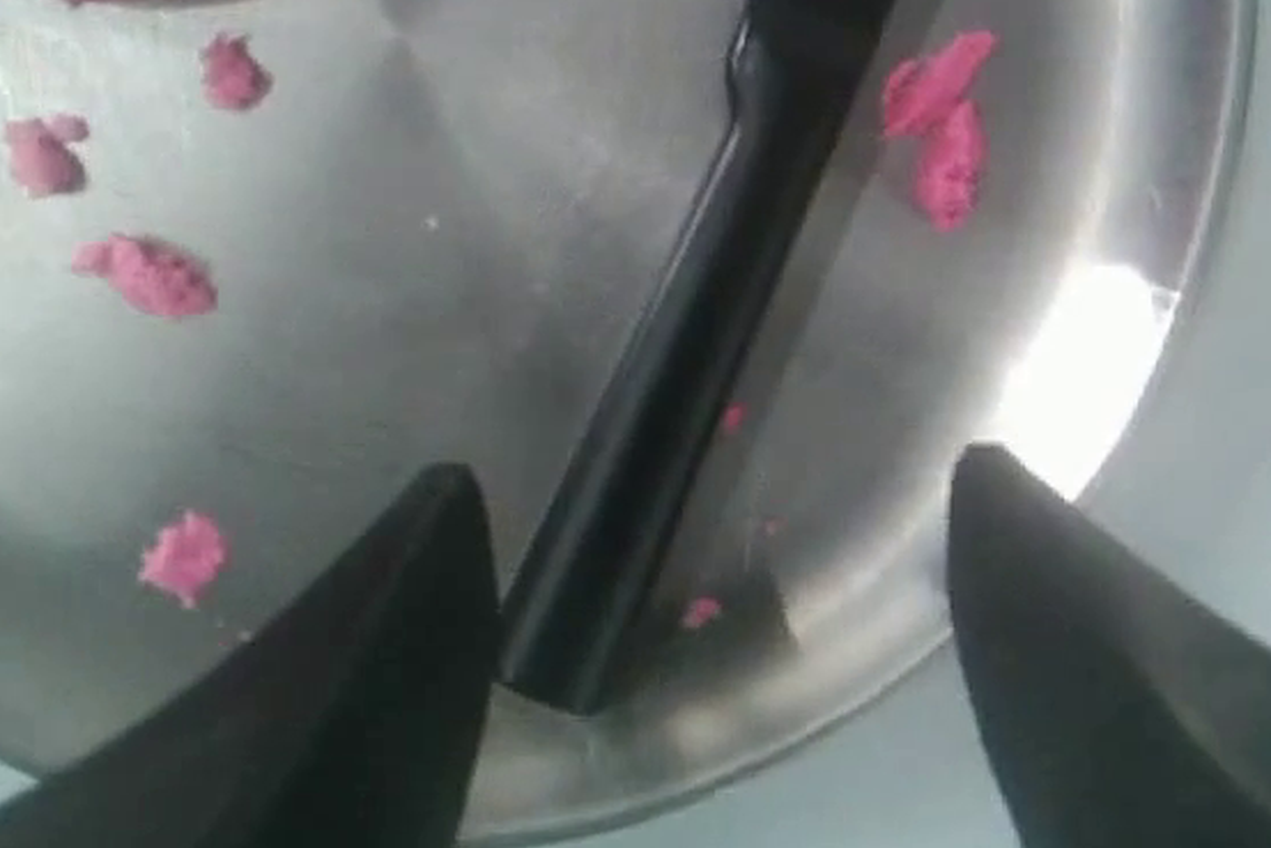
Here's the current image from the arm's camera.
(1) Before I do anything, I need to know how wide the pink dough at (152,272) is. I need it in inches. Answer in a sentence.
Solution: A grasp on the pink dough at (152,272) requires a jaw opening of about 0.4 in.
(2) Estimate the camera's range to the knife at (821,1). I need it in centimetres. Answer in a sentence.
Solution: The camera sees the knife at (821,1) at a depth of 17.2 cm.
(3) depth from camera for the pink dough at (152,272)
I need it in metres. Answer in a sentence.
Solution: The pink dough at (152,272) lies at roughly 0.180 m from the camera.
